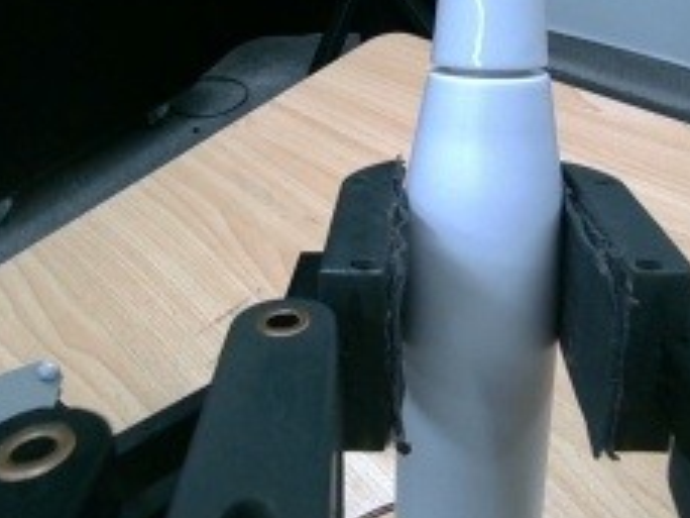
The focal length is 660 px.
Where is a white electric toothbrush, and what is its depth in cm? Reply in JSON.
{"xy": [482, 252], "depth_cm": 8.7}
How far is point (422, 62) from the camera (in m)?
0.528
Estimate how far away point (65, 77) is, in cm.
134.3
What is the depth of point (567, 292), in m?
0.091
